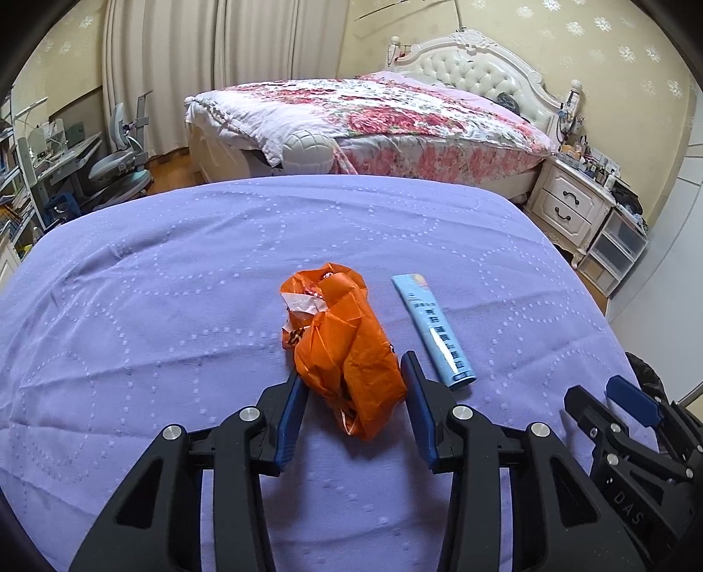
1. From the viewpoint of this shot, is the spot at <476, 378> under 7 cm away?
no
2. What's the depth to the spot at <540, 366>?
14.6 cm
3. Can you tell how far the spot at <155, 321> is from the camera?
14.1 cm
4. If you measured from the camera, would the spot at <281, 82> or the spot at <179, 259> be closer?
the spot at <179, 259>
